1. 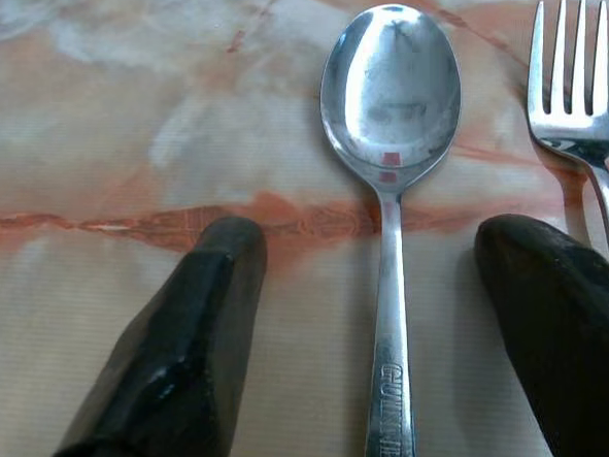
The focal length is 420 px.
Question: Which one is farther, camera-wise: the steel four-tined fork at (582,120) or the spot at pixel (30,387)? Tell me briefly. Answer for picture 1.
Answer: Farther: the steel four-tined fork at (582,120)

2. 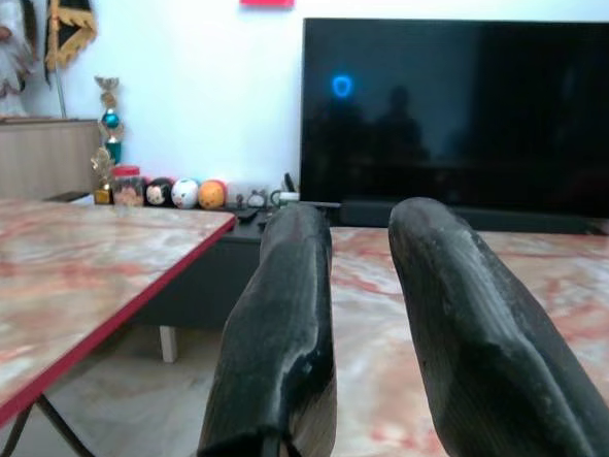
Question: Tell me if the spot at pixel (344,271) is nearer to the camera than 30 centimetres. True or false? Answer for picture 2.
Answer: false

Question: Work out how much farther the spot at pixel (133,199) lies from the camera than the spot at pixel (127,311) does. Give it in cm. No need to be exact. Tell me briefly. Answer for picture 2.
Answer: Depth difference is 103 centimetres.

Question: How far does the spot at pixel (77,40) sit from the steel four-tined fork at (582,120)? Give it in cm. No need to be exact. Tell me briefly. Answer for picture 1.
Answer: 18 centimetres or so.

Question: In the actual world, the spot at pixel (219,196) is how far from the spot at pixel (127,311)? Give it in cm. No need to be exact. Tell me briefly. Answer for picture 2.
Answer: Somewhere around 110 centimetres.

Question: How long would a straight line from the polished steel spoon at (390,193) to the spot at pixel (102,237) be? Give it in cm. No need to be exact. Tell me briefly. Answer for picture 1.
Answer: Estimated: 8 centimetres.

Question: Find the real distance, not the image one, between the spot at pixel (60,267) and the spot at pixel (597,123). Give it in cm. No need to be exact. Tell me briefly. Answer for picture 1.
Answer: Around 16 centimetres.

